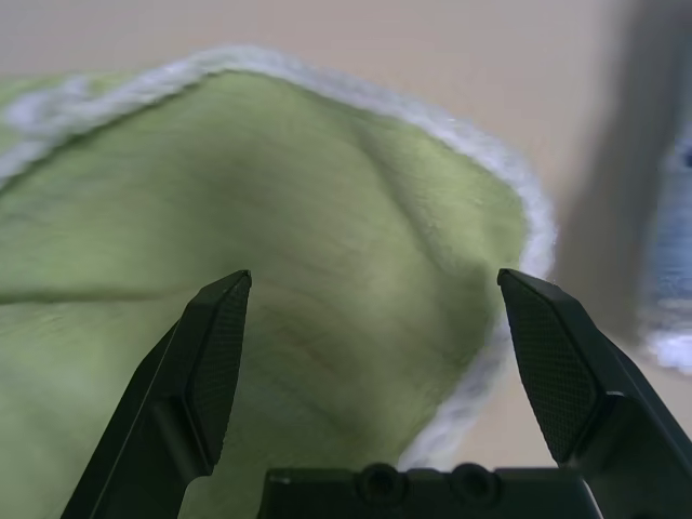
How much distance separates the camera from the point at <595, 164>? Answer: 168 millimetres
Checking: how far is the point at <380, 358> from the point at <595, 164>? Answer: 114 millimetres
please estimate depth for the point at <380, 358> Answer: 152 millimetres
